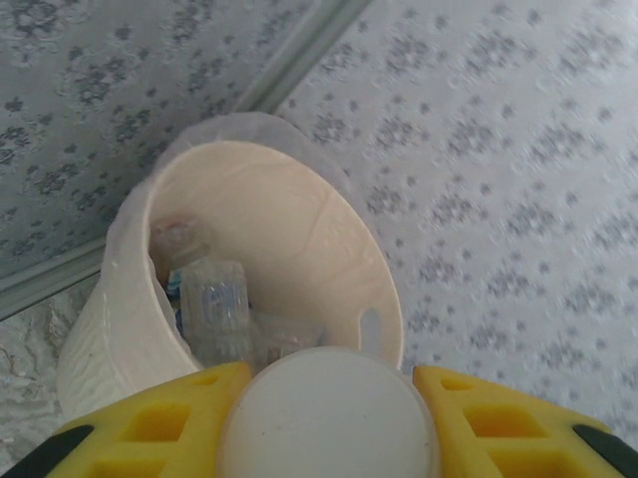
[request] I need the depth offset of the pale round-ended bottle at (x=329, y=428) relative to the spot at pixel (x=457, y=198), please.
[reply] -40.1 centimetres
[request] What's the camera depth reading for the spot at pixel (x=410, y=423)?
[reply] 6.7 centimetres
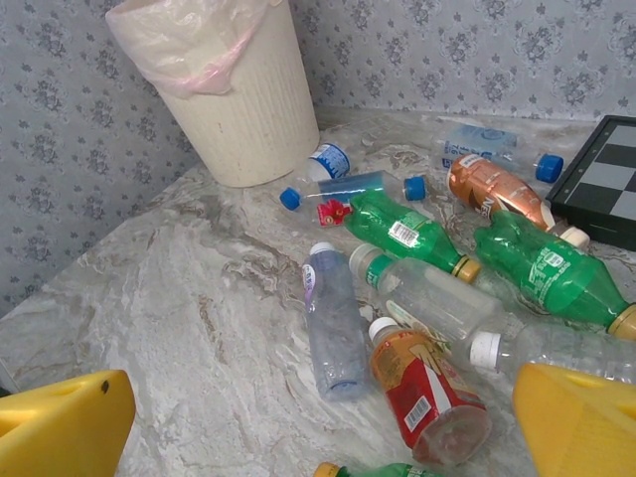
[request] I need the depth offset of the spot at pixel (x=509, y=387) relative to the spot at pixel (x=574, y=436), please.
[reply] 25.5 centimetres
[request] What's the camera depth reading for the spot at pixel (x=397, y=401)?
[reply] 29.5 centimetres
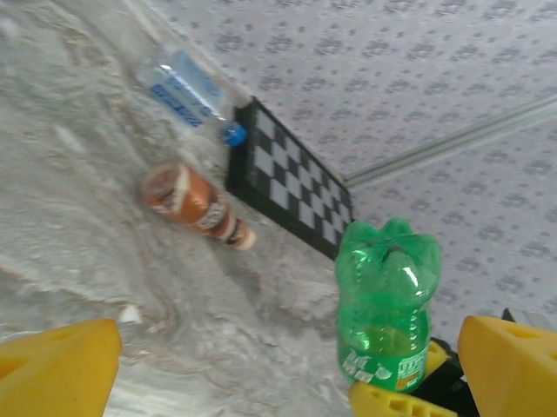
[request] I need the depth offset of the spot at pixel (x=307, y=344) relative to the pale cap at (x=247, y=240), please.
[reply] 8.8 centimetres
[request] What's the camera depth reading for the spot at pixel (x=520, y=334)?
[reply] 7.7 centimetres
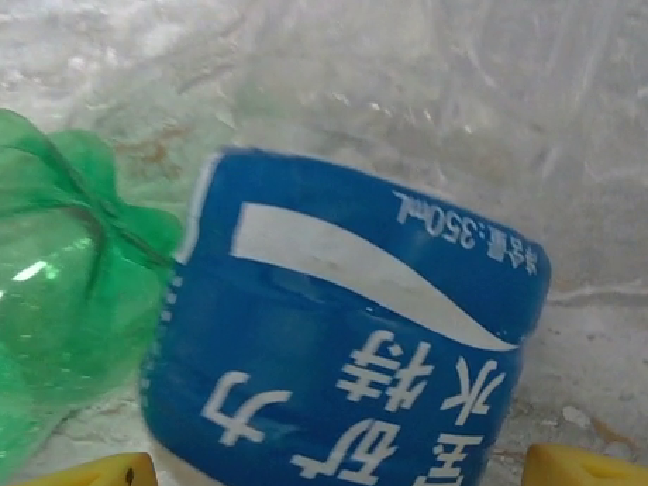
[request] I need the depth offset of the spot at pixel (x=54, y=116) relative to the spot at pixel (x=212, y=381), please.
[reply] 8.6 centimetres
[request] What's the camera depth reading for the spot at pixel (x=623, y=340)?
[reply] 11.6 centimetres
